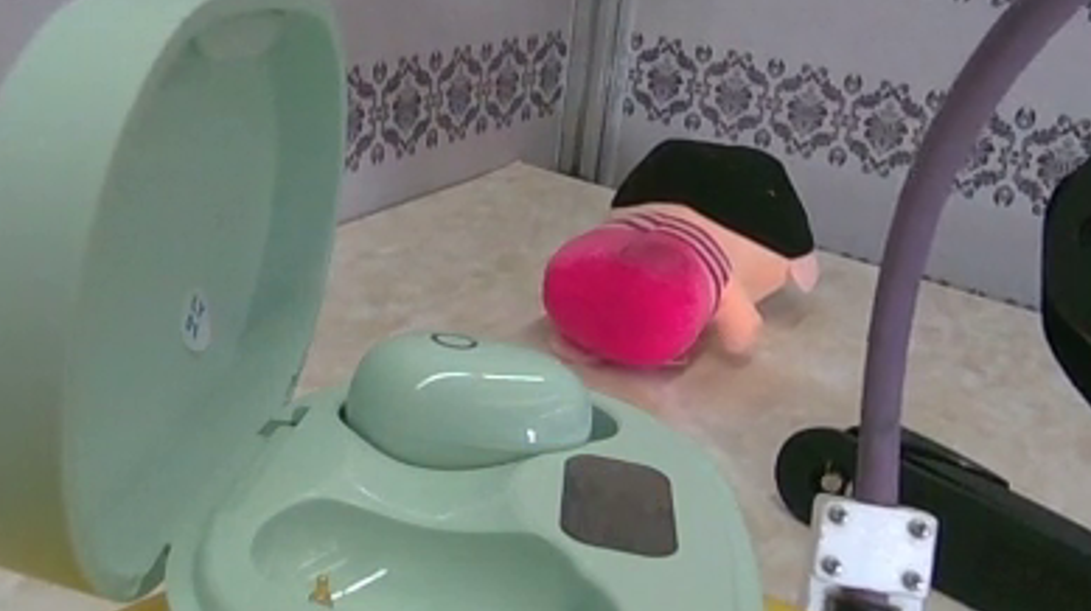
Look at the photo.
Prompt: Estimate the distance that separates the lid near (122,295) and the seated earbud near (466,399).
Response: 2.9 centimeters.

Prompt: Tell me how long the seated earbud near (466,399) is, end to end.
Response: 2.0 centimeters.

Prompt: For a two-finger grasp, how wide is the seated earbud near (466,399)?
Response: 1.1 centimeters.

